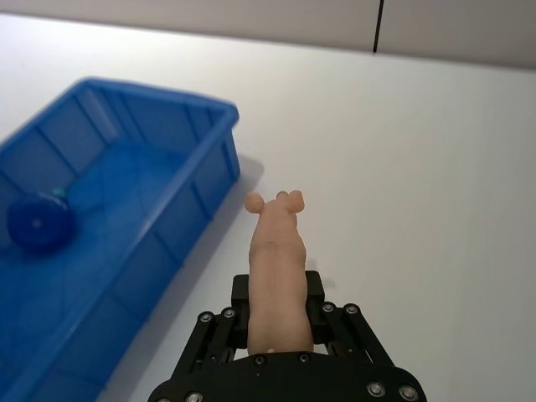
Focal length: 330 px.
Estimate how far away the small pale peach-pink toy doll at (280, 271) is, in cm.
15.6
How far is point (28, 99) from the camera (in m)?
0.45
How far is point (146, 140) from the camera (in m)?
0.35
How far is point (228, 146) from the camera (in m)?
0.27
